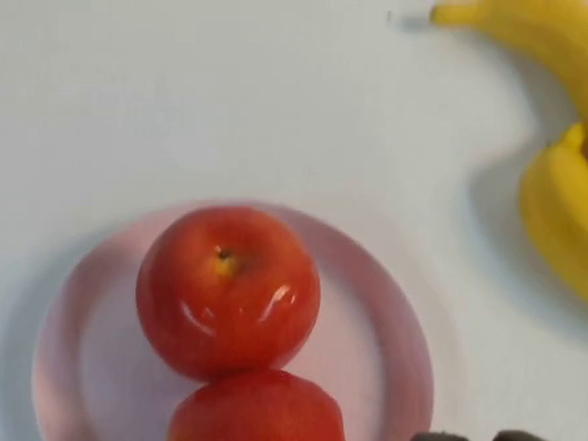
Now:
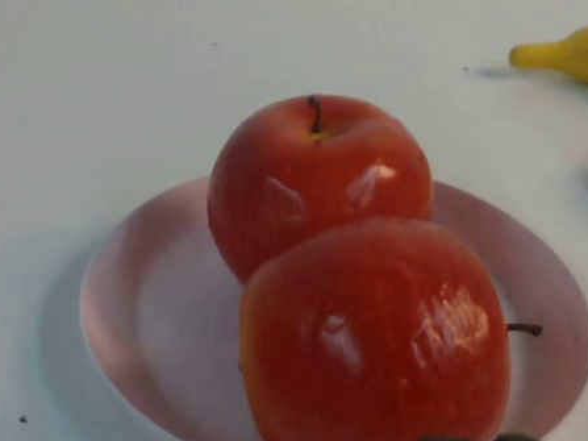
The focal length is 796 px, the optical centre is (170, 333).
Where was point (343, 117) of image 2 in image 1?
[247, 247]
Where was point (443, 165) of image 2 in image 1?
[351, 166]
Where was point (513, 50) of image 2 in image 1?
[434, 8]
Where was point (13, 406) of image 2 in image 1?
out of view
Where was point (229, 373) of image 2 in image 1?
[156, 429]
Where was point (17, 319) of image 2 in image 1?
out of view
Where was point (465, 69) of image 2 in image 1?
[388, 19]
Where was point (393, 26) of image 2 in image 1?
out of view
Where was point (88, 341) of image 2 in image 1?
[41, 420]
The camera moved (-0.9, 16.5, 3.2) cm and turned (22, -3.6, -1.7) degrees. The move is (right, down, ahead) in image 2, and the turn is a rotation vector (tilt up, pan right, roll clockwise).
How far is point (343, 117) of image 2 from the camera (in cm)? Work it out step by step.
In image 1: (247, 247)
Lens distortion: small
With the camera's turn undone = (247, 247) rotated by (-22, 3.6, 1.7) degrees = (300, 563)
Shift in y = 563 - 117 = 446 px
Pixels from centre = 563 - 333 = 230 px
Depth = (focal length * move down - pixels from centre * move ahead) / shift = (796 * 16.5 - 230 * 3.2) / 446 = (13134 - 736) / 446 = 12398 / 446 = 27.8 cm
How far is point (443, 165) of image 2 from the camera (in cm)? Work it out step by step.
In image 1: (351, 166)
Lens distortion: small
With the camera's turn undone = (351, 166) rotated by (-22, 3.6, 1.7) degrees = (404, 482)
Shift in y = 482 - 165 = 317 px
Pixels from centre = 482 - 333 = 149 px
Depth = (focal length * move down - pixels from centre * move ahead) / shift = (796 * 16.5 - 149 * 3.2) / 317 = (13134 - 476.8) / 317 = 12657.2 / 317 = 39.9 cm
